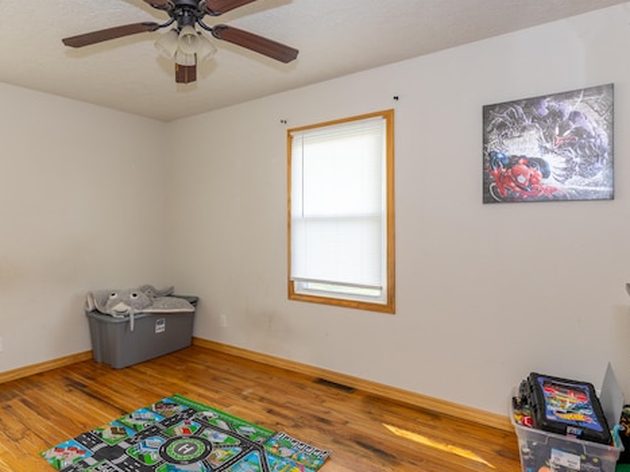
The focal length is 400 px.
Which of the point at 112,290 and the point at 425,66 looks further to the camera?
the point at 112,290

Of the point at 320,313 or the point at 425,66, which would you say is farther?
the point at 320,313

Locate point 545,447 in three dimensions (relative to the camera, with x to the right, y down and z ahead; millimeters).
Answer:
(1106, 1017, 2100)

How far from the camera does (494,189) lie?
8.73 ft

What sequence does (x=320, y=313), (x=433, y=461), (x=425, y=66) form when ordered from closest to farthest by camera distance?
(x=433, y=461) → (x=425, y=66) → (x=320, y=313)

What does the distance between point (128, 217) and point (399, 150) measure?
9.48 ft

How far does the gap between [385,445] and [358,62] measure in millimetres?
2577

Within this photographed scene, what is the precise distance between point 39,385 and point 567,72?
434 centimetres

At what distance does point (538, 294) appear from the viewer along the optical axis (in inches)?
101

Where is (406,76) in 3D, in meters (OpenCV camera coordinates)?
(0.66, -1.18, 2.97)

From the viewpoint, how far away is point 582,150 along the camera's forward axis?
2395mm

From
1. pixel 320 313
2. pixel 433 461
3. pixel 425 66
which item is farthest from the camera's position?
pixel 320 313

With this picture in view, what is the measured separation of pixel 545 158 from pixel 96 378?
3.72 m

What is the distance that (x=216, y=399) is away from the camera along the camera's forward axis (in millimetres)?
2998

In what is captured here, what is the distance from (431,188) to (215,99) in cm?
218

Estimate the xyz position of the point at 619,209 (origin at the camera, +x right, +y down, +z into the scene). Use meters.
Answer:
(1.66, -0.15, 2.35)

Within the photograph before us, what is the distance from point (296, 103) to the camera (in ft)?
11.6

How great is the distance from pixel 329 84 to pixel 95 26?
1.79 meters

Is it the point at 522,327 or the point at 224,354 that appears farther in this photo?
the point at 224,354

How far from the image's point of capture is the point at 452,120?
9.18 ft

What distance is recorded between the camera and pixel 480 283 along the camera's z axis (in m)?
2.75

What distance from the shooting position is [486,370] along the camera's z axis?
9.03 feet

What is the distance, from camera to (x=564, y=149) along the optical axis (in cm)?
243
